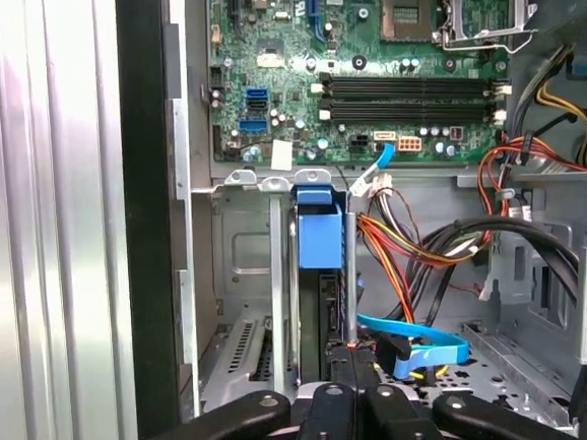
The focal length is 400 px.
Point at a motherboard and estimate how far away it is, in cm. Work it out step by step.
Position in the image: (330, 64)
Edges: (210, 67), (507, 67)
Size in the image = 507 − 210 = 297 px
Real size ≈ 24.5 cm
Depth = focal length × real size / size in the image = 400 × 24.5 / 297 = 33.0 cm
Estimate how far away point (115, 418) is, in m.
0.361
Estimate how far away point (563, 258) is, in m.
0.249
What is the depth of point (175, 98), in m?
0.177
